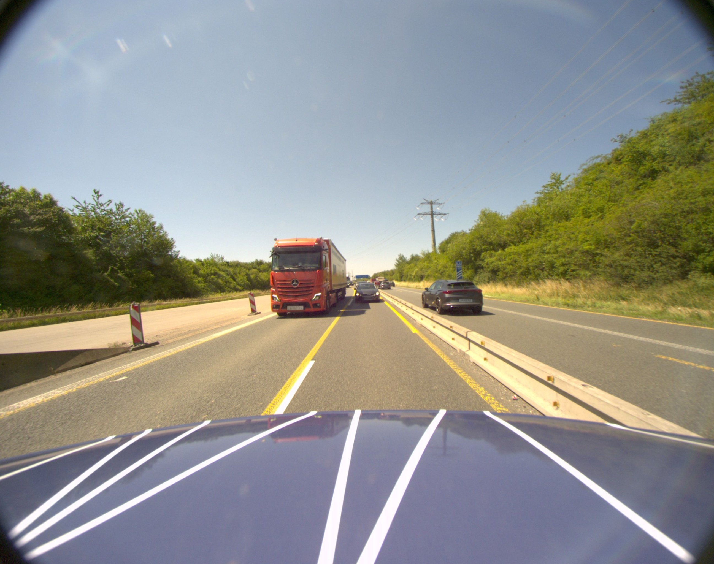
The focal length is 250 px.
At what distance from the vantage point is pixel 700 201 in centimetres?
999

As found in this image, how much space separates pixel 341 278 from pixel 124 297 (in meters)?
29.1

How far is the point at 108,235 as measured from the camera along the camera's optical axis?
33040 mm

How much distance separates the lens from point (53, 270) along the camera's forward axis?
24554 mm

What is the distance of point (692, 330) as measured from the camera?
279 inches

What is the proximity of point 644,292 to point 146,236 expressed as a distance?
2003 inches

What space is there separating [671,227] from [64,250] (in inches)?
1797

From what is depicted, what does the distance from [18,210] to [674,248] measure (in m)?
46.0

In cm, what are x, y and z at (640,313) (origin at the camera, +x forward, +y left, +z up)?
(928, -1042, -108)

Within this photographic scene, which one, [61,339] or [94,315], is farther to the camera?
[94,315]

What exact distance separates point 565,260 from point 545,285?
218 cm

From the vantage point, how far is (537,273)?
60.5 feet

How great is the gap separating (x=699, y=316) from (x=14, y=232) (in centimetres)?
4363

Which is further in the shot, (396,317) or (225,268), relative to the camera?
(225,268)

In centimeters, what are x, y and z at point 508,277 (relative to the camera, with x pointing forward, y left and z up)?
(2432, -1453, 71)

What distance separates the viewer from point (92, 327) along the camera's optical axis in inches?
618

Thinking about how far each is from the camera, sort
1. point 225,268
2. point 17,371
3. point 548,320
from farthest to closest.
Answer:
point 225,268
point 548,320
point 17,371

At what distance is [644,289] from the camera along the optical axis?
11.3 m

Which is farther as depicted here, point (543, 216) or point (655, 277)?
point (543, 216)

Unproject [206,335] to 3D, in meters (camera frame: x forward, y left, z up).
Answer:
(8.72, 5.27, -1.77)

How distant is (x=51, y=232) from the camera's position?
24455mm

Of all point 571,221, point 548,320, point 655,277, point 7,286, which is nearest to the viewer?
point 548,320

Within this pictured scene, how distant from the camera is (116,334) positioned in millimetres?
11414
